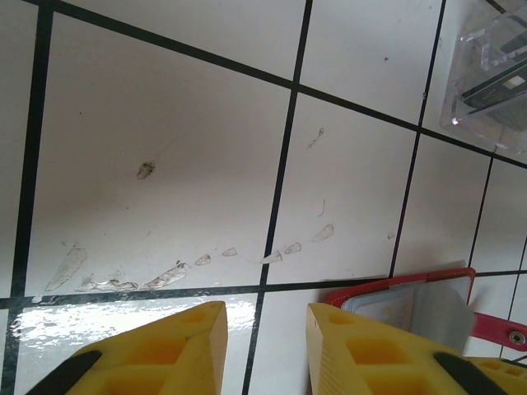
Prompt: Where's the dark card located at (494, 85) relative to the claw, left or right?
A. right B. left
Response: A.

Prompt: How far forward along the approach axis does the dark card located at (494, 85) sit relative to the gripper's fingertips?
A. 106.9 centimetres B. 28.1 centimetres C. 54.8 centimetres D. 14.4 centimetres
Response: D.

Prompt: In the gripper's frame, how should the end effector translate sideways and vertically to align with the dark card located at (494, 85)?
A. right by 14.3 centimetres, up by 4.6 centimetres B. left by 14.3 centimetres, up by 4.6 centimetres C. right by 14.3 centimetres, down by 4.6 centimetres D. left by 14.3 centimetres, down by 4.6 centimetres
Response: A.

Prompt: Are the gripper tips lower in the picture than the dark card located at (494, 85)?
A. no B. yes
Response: B.

